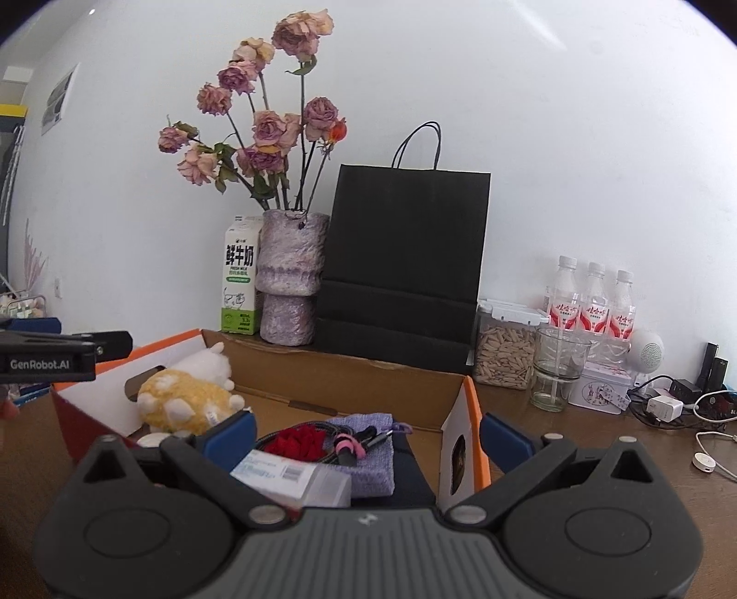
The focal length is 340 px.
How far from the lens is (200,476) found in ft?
0.214

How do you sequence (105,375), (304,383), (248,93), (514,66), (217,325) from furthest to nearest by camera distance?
(217,325)
(514,66)
(248,93)
(304,383)
(105,375)

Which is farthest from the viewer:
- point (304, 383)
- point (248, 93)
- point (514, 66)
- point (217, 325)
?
point (217, 325)

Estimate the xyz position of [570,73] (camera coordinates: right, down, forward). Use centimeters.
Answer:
(39.7, -51.2, 43.9)

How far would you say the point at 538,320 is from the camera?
18.37 inches

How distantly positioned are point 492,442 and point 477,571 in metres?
0.080

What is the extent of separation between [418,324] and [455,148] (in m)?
0.335

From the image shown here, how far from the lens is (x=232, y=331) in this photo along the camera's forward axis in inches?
25.27

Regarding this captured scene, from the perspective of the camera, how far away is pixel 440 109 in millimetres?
536

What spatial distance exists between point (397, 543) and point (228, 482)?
39 mm

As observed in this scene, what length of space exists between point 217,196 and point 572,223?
0.758m

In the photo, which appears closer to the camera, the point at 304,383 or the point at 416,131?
the point at 304,383

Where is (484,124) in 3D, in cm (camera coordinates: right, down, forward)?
(21.3, -38.4, 52.1)

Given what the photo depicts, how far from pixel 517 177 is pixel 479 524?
62.0 centimetres

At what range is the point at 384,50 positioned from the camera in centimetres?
53.0

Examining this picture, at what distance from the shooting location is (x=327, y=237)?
21.29 inches

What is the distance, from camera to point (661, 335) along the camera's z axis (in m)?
0.494

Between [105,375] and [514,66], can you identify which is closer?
[105,375]

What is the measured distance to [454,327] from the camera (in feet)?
1.655

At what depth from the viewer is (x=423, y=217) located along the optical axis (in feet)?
1.633

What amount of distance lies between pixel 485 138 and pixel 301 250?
1.290ft

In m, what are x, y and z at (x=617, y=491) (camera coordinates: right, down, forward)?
(0.052, 0.033, 0.052)

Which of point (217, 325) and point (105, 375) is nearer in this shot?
point (105, 375)
